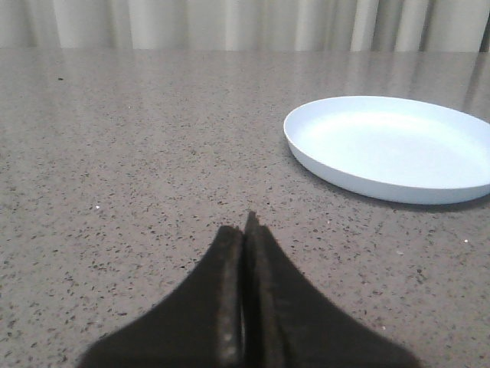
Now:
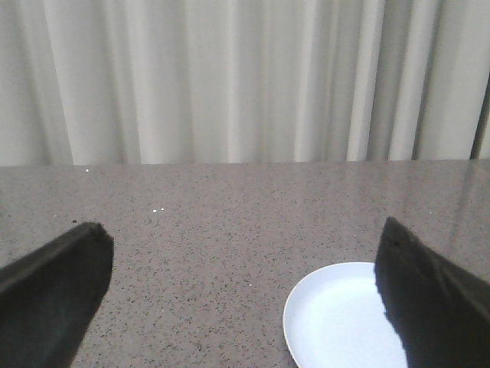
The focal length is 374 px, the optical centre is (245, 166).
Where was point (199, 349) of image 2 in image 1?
[193, 154]
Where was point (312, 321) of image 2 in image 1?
[314, 140]
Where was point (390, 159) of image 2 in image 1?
[397, 50]
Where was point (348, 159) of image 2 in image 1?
[352, 50]
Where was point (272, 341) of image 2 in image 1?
[271, 150]
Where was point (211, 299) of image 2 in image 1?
[206, 126]
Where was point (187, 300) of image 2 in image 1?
[181, 125]
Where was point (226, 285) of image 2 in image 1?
[222, 118]
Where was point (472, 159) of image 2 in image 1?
[481, 52]
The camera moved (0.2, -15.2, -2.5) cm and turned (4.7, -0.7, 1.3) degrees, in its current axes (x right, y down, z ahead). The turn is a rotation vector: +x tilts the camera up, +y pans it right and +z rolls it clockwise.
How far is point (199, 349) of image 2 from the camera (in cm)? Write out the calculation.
Match in image 1: (193, 154)
Lens distortion: small
Without the rotation = (193, 154) rotated by (-4.7, 0.7, -1.3) degrees = (198, 186)
Disparity in y = 186 - 349 = -163 px
Pixels from centre = 186 - 166 = 20 px
Depth = (focal length * move down - pixels from centre * move ahead) / disparity = (374 * (-15.2) - 20 * (-2.5)) / (-163) = (-5684.8 - (-50)) / (-163) = -5634.8 / (-163) = 34.6 cm
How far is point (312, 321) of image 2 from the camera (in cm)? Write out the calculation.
Match in image 1: (314, 140)
Lens distortion: small
Without the rotation = (314, 140) rotated by (-4.7, 0.7, -1.3) degrees = (318, 169)
Disparity in y = 169 - 321 = -152 px
Pixels from centre = 169 - 166 = 3 px
Depth = (focal length * move down - pixels from centre * move ahead) / disparity = (374 * (-15.2) - 3 * (-2.5)) / (-152) = (-5684.8 - (-7.5)) / (-152) = -5677.3 / (-152) = 37.4 cm
